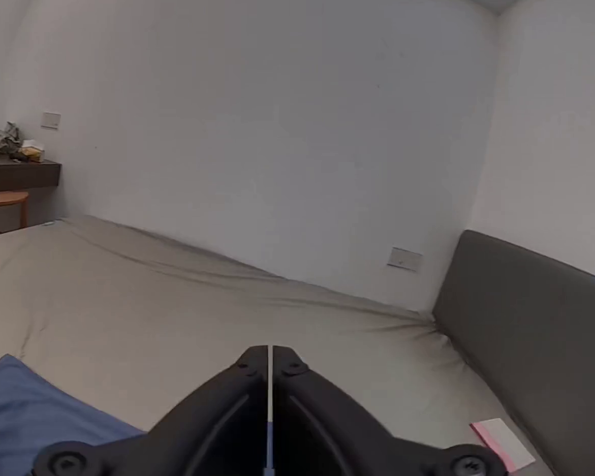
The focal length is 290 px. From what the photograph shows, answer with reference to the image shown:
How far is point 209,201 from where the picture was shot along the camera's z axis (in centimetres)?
135.4

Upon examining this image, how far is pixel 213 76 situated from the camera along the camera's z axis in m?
1.229

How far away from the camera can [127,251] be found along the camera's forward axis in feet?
3.591

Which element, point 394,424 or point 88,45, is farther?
point 88,45

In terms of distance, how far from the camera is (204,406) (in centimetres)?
6.9

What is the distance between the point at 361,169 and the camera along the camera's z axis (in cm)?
133.0

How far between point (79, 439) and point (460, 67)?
198.3cm

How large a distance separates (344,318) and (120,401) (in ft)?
2.961

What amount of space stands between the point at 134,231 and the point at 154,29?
43.94 inches

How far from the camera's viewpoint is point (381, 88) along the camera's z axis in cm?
125.1

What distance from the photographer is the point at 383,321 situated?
1.224m

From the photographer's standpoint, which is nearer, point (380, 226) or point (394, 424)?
point (394, 424)

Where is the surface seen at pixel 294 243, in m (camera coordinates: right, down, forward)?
(-0.014, 0.025, 1.396)

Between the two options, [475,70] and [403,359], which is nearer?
[403,359]

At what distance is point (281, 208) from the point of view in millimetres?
1363

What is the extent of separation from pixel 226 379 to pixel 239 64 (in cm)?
146.4

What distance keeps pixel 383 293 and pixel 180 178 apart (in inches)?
46.86

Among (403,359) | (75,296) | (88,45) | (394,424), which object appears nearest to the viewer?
(394,424)

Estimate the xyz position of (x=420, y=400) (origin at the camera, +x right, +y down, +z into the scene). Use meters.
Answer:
(0.371, 0.478, 0.722)

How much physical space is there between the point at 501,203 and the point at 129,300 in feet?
5.106

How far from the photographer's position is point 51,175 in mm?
1236

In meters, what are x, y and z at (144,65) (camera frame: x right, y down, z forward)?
(-0.795, -0.916, 1.200)

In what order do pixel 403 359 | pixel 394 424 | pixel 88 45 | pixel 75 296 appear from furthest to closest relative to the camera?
pixel 88 45, pixel 403 359, pixel 75 296, pixel 394 424
